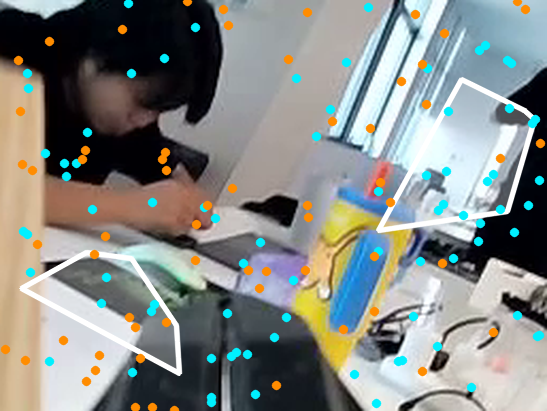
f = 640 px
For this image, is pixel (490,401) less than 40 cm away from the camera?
No.
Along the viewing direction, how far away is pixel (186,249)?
87.1 cm.
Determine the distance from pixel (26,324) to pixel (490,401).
69.5 cm.
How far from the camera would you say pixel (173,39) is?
92.2 cm.
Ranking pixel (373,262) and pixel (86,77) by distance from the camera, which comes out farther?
Pixel (86,77).
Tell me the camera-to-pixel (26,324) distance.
10.8 cm.
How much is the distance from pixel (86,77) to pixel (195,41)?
16.1 cm.
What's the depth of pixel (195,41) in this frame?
94.1 cm.
